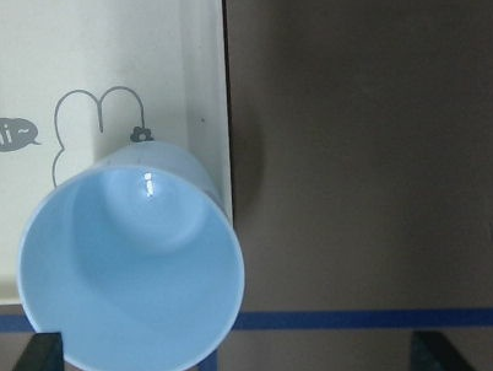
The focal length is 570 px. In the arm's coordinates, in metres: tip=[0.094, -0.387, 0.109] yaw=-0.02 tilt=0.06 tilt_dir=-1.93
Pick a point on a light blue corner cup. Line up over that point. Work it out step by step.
Light blue corner cup: at (133, 275)
Spot straight below the gripper: (237, 294)
Gap right in the image: about -0.044 m
Gap up in the image: about -0.017 m, after correcting for the viewing angle (in raw pixels, the point is above the landing spot)
Image right, in the arm's axes = (cos(yaw), sin(yaw)) = (cos(-0.02), sin(-0.02)) = (1.000, -0.020)
Image up, in the arm's axes = (-sin(yaw), cos(yaw)) = (0.020, 1.000)
Move = gap right * image right + gap up * image up = -0.044 * (1.000, -0.020) + (-0.017) * (0.020, 1.000) = (-0.044, -0.016) m
New position = tip + move = (0.094, -0.387) + (-0.044, -0.016) = (0.050, -0.403) m
Distance to move = sqrt((-0.044)^2 + (-0.016)^2) = 0.047 m
Lined up already (within 0.02 m)? 0.047 >= 0.02, so no
